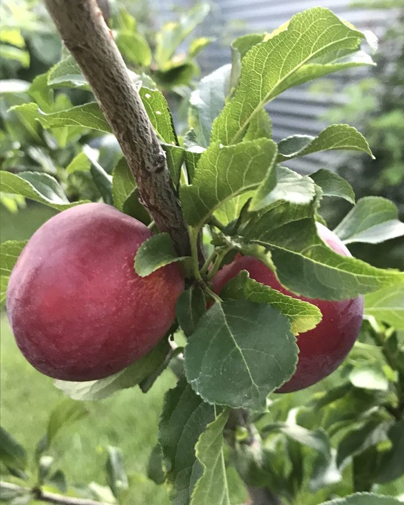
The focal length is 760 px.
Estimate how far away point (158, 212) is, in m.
0.240
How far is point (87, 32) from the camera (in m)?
0.190
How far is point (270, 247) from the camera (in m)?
0.229
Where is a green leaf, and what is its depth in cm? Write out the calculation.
Location: (281, 67)
Endpoints: (212, 131), (335, 16)
Size in the image = sqrt((335 - 212)^2 + (131 - 16)^2) = 168 px
Real size ≈ 5.0 cm
Depth = focal length * real size / size in the image = 760 * 5.0 / 168 = 22.6 cm
